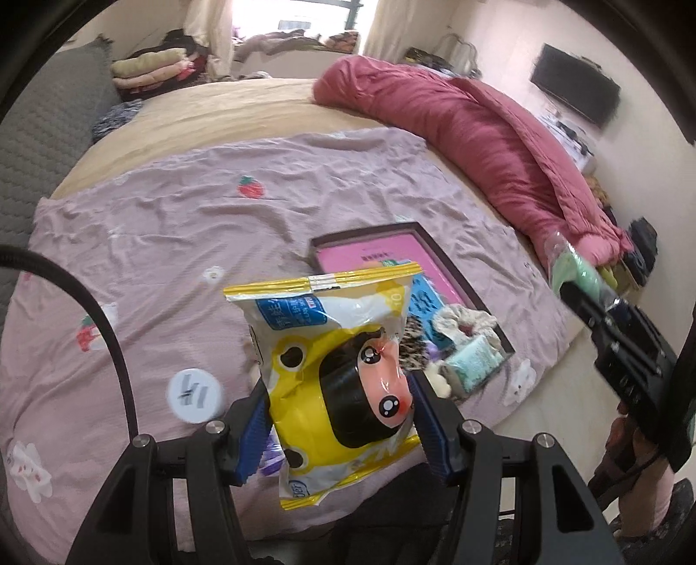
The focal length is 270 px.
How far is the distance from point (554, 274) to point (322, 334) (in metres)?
0.19

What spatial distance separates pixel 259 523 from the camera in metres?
0.22

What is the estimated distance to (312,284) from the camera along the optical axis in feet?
0.31

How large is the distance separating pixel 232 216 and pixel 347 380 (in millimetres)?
447

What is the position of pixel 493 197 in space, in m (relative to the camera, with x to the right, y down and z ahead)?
(0.447, -0.316, 0.667)

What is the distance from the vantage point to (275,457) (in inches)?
9.27

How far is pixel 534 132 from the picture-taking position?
503mm

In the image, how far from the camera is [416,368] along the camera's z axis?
28.9cm

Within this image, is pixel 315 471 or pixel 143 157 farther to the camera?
pixel 143 157

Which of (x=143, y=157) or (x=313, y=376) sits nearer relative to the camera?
(x=313, y=376)

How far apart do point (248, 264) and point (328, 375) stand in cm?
34.4

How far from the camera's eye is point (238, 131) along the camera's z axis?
26.02 inches

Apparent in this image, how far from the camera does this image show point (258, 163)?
1.795 ft

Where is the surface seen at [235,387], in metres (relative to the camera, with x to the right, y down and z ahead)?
(-0.133, 0.102, 0.296)

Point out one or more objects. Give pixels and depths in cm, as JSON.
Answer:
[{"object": "pale blue towel roll", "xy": [472, 363], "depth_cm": 29.9}, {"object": "mauve blanket", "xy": [183, 225], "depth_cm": 41.1}, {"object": "white round lid", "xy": [195, 396], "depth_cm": 19.4}, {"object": "dark-framed tray", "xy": [440, 251], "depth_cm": 46.2}, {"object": "cream scrunchie", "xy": [463, 321], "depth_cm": 38.2}, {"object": "yellow snack packet", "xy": [344, 374], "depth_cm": 9.6}]

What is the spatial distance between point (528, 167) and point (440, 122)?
1.188ft

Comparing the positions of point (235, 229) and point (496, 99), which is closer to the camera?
point (235, 229)

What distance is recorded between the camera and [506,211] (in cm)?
62.7
